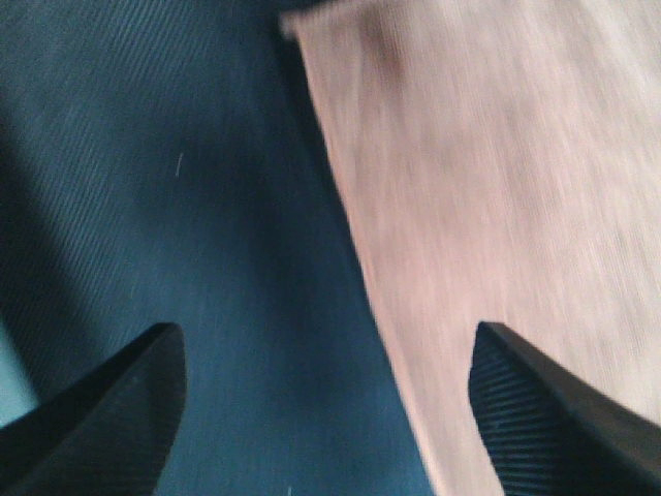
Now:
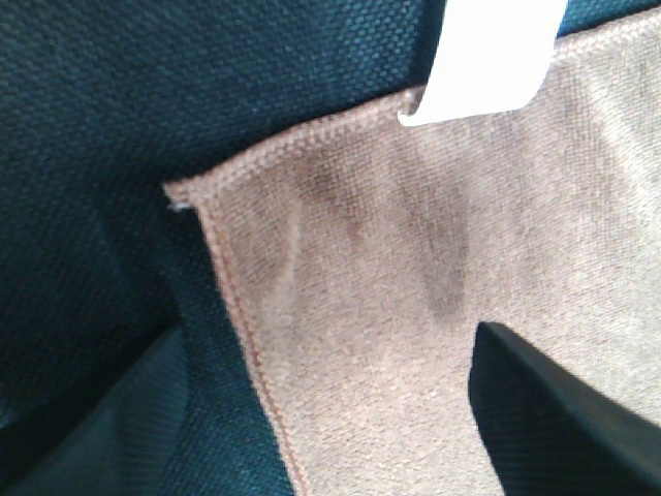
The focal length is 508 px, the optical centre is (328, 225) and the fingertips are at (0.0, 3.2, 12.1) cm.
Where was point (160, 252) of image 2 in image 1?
[276, 72]
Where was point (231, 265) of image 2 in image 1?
[319, 87]
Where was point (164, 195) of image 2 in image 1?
[279, 23]
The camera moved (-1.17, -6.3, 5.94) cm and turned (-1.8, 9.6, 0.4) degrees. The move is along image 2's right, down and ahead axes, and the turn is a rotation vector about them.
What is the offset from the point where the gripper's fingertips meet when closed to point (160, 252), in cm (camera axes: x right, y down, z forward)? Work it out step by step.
In image 1: (276, 72)
Lens distortion: small
Without the rotation = (276, 72) rotated by (1.8, -9.6, -0.4) degrees = (185, 50)
Parallax in y = 50 − 252 = -202 px
Pixels from centre = 50 − 225 = -175 px
Depth = (focal length × move down − pixels from centre × move ahead) ÷ parallax = (508 × (-6.3) − (-175) × 5.94) ÷ (-202) = (-3200.4 − (-1039.5)) ÷ (-202) = -2160.9 ÷ (-202) = 10.7 cm
Right of the camera = (x − centre x) × depth ÷ focal length = (160 − 328) × 10.7 ÷ 508 = -3.5 cm
Down from the camera = (y − centre y) × depth ÷ focal length = (252 − 225) × 10.7 ÷ 508 = 0.6 cm
Offset = (right, down, depth) − fingertips = (-3.5, 0.6, 10.7) − (0.0, 3.2, 12.1) = (-3.5, -2.6, -1.4) cm
Is that point where the fingertips would close? no
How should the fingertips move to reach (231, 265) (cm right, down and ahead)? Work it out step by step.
In image 1: (319, 87)
Lens distortion: small
Without the rotation = (319, 87) rotated by (1.8, -9.6, -0.4) degrees = (231, 67)
Parallax in y = 67 − 265 = -198 px
Pixels from centre = 67 − 225 = -158 px
Depth = (focal length × move down − pixels from centre × move ahead) ÷ parallax = (508 × (-6.3) − (-158) × 5.94) ÷ (-198) = (-3200.4 − (-938.52)) ÷ (-198) = -2261.88 ÷ (-198) = 11.4 cm
Right of the camera = (x − centre x) × depth ÷ focal length = (231 − 328) × 11.4 ÷ 508 = -2.2 cm
Down from the camera = (y − centre y) × depth ÷ focal length = (265 − 225) × 11.4 ÷ 508 = 0.9 cm
Offset = (right, down, depth) − fingertips = (-2.2, 0.9, 11.4) − (0.0, 3.2, 12.1) = (-2.2, -2.3, -0.7) cm
Is that point where the fingertips would close? no
